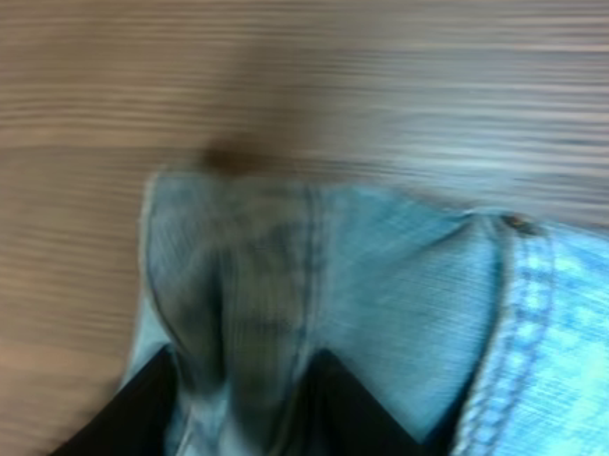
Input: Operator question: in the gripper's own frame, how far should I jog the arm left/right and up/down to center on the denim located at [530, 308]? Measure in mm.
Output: Right 94 millimetres, down 24 millimetres.
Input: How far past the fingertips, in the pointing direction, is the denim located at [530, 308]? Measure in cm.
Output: ~4.8 centimetres.
